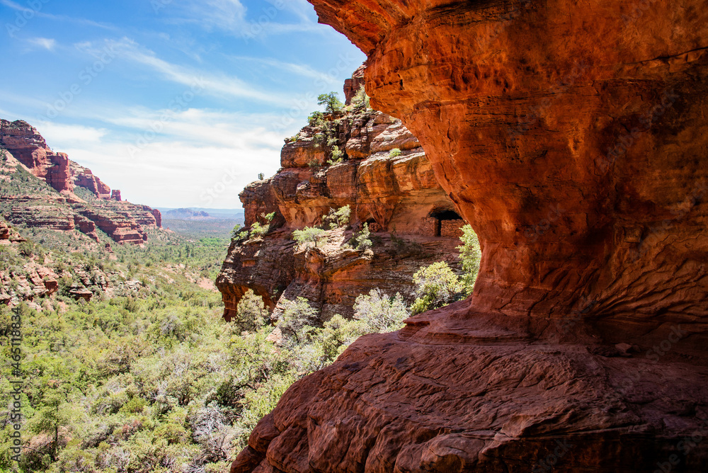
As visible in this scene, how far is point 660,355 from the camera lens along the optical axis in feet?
17.0

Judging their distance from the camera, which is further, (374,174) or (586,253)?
(374,174)

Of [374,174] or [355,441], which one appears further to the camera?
[374,174]

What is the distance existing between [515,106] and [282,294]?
2623 cm

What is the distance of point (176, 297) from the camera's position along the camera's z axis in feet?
206

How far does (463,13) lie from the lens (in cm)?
596

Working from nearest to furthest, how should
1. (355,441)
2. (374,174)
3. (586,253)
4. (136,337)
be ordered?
(355,441) < (586,253) < (374,174) < (136,337)

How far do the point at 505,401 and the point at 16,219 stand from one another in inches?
4182

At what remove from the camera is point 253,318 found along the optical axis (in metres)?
28.7

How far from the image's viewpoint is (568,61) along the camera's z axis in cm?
555

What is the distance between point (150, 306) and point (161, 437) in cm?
4418

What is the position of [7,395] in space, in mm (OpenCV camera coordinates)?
(-22898, 10502, 24188)

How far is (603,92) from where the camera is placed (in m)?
5.43

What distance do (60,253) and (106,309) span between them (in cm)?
2179

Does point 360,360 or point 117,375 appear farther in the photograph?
point 117,375

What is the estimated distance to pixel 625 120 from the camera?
5422 mm

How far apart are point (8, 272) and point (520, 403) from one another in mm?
62671

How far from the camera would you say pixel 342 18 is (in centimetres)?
830

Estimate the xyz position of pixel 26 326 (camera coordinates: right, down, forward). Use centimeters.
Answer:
(-3570, 984, 3991)

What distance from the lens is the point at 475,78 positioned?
6.25 metres

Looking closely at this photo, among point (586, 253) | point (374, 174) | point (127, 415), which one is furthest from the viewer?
point (374, 174)

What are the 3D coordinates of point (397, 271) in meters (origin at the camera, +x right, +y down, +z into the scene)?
(2.77, 2.23, 23.30)

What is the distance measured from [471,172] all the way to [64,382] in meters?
31.5
